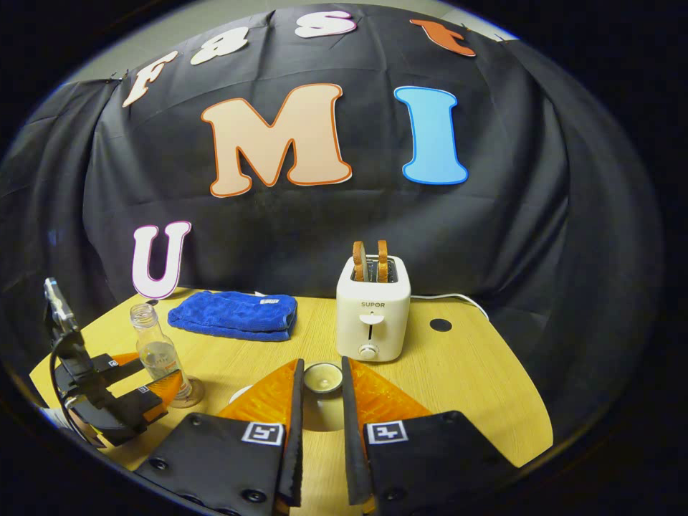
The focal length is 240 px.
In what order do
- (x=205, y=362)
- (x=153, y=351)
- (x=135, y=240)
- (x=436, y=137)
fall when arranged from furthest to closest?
1. (x=135, y=240)
2. (x=436, y=137)
3. (x=205, y=362)
4. (x=153, y=351)

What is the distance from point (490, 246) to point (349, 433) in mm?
592

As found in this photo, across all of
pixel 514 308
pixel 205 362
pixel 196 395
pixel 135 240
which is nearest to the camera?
pixel 196 395

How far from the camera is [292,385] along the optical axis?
10.4 cm

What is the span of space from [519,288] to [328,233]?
22.83 inches

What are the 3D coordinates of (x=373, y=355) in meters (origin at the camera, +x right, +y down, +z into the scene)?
(0.055, 0.190, 0.360)

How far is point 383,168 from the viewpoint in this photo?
50.5 cm

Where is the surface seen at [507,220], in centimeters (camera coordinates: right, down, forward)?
(42.4, -11.1, 47.1)

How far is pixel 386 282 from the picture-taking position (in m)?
0.417

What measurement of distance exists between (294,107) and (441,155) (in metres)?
0.385

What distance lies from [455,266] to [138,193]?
1017mm

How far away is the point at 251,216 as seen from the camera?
0.583 metres

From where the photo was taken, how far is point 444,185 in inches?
19.29

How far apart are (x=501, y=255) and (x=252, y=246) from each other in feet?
2.272

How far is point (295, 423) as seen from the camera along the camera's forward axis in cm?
7.1

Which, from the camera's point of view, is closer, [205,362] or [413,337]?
[205,362]

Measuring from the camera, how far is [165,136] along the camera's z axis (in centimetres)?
44.5

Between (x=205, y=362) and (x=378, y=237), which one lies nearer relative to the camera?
(x=205, y=362)

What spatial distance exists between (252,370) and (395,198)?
529 millimetres

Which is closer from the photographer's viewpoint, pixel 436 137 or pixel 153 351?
pixel 153 351

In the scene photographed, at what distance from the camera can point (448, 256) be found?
54.3 cm

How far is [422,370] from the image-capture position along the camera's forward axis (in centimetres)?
35.5

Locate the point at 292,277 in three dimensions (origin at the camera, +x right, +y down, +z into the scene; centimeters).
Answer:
(-14.7, 6.4, 64.5)
